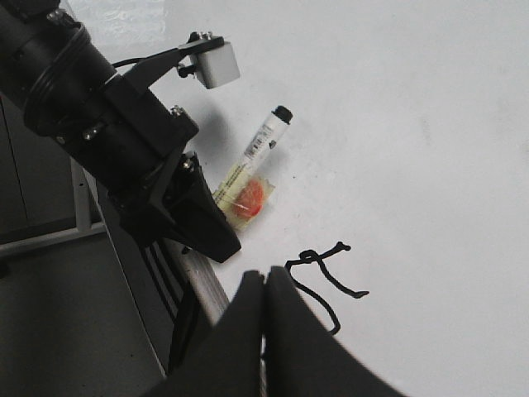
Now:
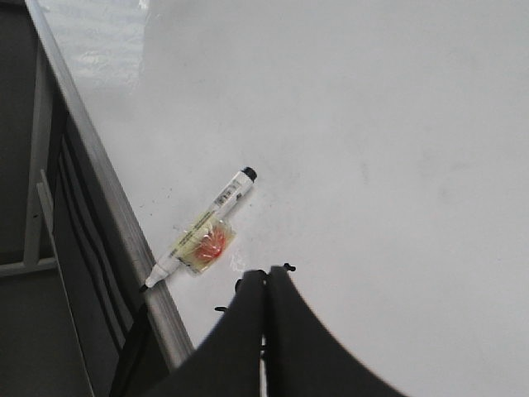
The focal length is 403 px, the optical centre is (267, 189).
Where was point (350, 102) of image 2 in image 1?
[402, 46]
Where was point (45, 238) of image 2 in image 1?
[93, 204]
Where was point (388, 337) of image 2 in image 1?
[464, 323]
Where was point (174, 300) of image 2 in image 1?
[221, 283]
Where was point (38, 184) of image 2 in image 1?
hidden
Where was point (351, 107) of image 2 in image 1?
[405, 51]
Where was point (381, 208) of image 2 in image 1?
[448, 172]
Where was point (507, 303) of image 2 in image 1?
out of view
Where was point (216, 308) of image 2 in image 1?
hidden
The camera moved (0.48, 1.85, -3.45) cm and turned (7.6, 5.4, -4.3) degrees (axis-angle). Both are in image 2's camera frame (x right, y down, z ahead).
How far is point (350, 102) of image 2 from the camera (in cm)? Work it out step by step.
Same point in image 1: (402, 46)
Lens distortion: small
Without the rotation = (402, 46) rotated by (-7.6, -5.4, 4.3) degrees = (365, 115)
Shift in x = 365 - 350 = 15 px
Pixels from centre = 365 - 267 = 98 px
Depth = (focal length · move right - pixels from centre · move ahead) / shift = (403 · 0.48 - 98 · (-3.45)) / 15 = (193.44 - (-338.1)) / 15 = 531.54 / 15 = 35.4 cm
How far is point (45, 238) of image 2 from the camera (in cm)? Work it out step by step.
Same point in image 1: (93, 204)
Lens distortion: small
Without the rotation = (93, 204) rotated by (-7.6, -5.4, 4.3) degrees = (41, 245)
Shift in y = 245 - 238 = 7 px, too small to triangulate
Depth ≈ 122.3 cm
